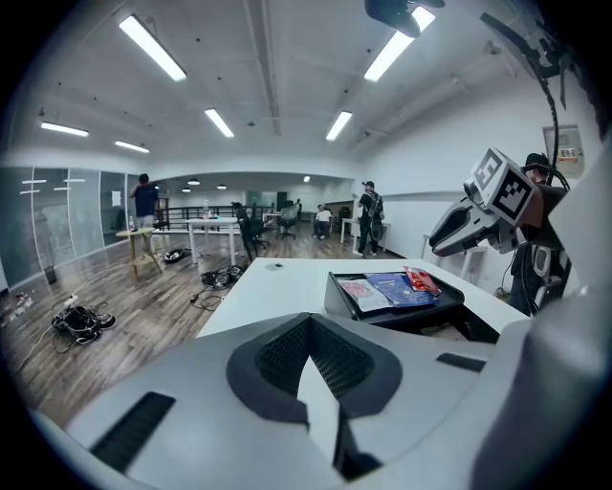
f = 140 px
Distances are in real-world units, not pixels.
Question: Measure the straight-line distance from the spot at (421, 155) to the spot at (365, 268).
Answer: around 2.96 m

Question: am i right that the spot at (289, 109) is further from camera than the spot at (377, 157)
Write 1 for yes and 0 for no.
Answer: 0

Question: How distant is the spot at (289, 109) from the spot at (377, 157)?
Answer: around 2.51 m

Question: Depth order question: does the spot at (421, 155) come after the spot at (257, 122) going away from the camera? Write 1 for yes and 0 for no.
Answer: 0

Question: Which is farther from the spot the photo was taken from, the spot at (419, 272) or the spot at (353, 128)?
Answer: the spot at (353, 128)

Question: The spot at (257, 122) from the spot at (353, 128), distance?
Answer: around 2.44 m

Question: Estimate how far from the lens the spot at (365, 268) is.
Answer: around 0.51 m

